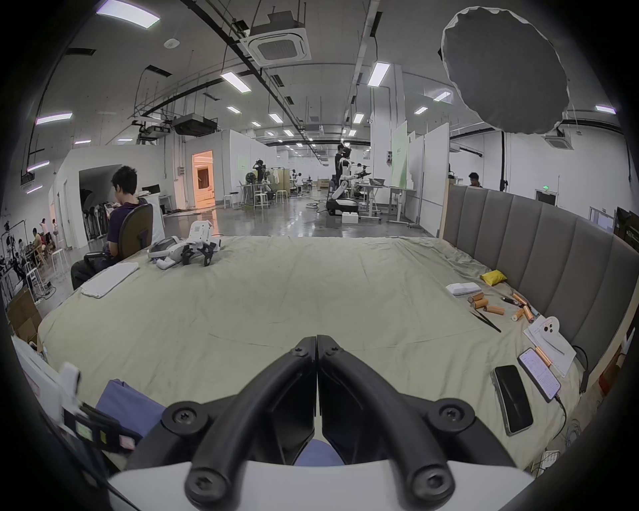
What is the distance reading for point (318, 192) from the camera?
661.6 centimetres

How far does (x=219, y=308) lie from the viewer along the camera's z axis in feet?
1.518

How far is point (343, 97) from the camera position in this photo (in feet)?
17.512

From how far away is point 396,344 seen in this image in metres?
0.357

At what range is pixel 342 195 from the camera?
4.238 metres

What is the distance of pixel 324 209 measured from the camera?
478.7 cm

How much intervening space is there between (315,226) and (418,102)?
6.396m

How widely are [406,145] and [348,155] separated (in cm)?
130.4

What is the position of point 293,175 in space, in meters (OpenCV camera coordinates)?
(-0.944, -2.931, 6.460)

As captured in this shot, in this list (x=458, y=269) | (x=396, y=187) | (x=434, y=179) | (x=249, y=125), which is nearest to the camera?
(x=458, y=269)

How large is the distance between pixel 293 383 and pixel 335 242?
3.073ft

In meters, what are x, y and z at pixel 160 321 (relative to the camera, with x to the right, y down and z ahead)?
(-0.436, 0.180, 0.376)

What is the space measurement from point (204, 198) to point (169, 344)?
7623mm

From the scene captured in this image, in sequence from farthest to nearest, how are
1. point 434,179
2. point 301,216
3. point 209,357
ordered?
point 301,216 > point 434,179 > point 209,357

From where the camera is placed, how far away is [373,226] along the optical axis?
3334 millimetres

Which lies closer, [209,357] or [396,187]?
[209,357]

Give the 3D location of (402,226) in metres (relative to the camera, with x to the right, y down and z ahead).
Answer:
(1.604, -0.580, 3.424)

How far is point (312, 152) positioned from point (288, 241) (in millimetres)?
6705

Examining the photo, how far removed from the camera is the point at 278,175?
248.01 inches

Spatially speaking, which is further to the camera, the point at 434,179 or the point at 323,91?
the point at 323,91

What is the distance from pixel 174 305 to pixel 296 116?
8.195 meters

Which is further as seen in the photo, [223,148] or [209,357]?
[223,148]

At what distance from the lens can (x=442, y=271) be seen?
0.647 metres
